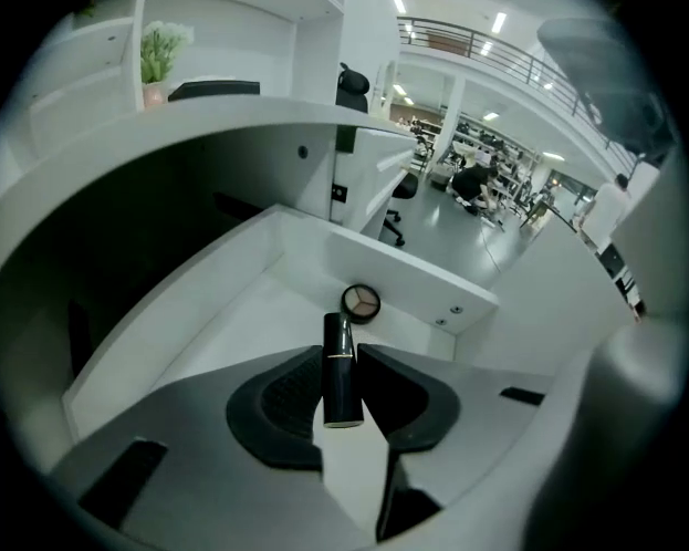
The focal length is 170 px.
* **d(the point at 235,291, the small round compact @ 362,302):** 6.4 inches.
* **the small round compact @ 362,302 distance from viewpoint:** 7.9 inches.
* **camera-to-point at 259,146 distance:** 6.8 inches.
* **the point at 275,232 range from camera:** 8.5 inches.
